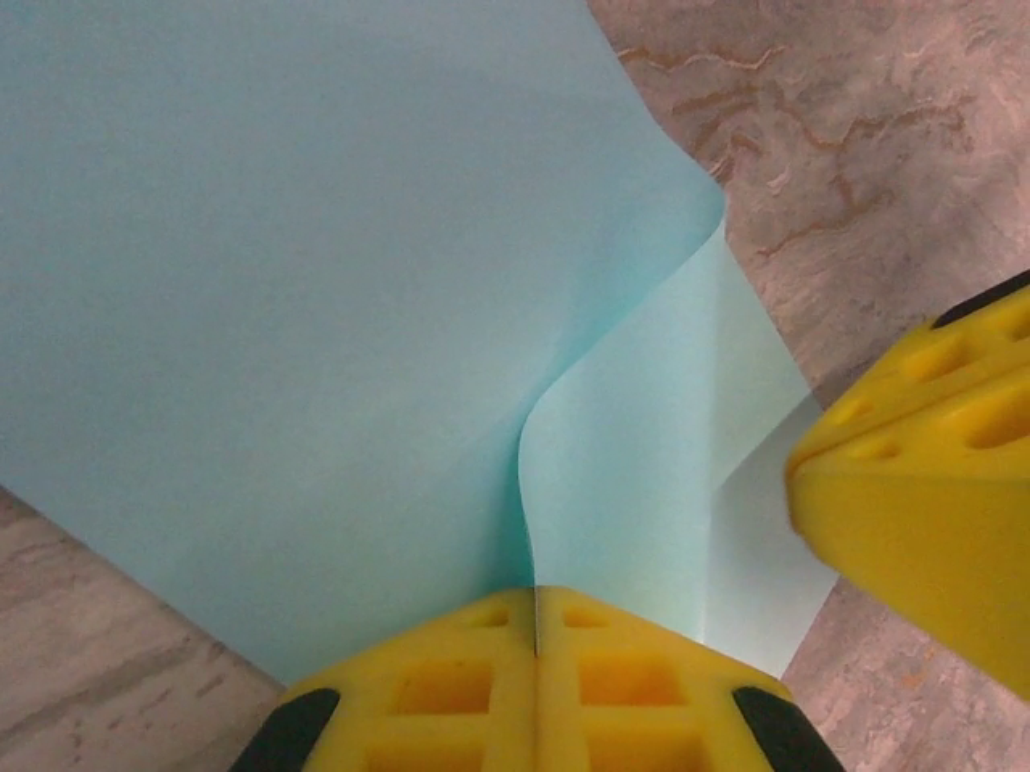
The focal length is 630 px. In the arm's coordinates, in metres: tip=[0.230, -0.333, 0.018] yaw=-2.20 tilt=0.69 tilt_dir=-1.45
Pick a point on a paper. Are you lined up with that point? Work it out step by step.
Paper: at (316, 240)
Where the gripper would land, going straight down: (519, 617)
Offset right in the image ≈ -0.030 m
Offset up in the image ≈ 0.053 m
Image right, in the arm's axes = (cos(yaw), sin(yaw)) = (cos(-2.20), sin(-2.20)) = (-0.589, -0.808)
Image up, in the arm's axes = (-sin(yaw), cos(yaw)) = (0.808, -0.589)
Move = offset right × image right + offset up × image up = -0.030 × (-0.589, -0.808) + 0.053 × (0.808, -0.589) = (0.060, -0.007) m
New position = tip + move = (0.230, -0.333) + (0.060, -0.007) = (0.290, -0.340) m
Length of the move = √(0.060² + (-0.007)²) = 0.060 m
Lined up (within 0.02 m)? 0.060 ≥ 0.02, so no
